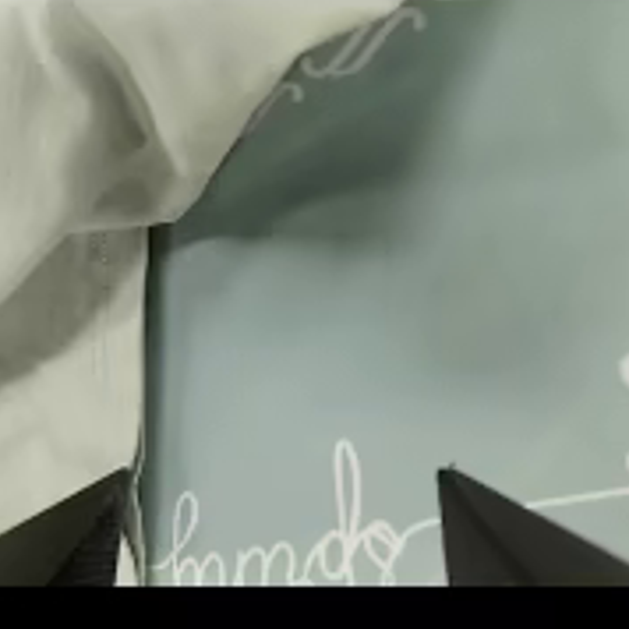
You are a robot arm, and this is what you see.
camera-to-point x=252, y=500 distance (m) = 0.250
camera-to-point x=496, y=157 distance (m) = 0.187
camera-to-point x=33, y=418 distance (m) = 0.295
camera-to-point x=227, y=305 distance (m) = 0.237
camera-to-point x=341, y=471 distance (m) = 0.230
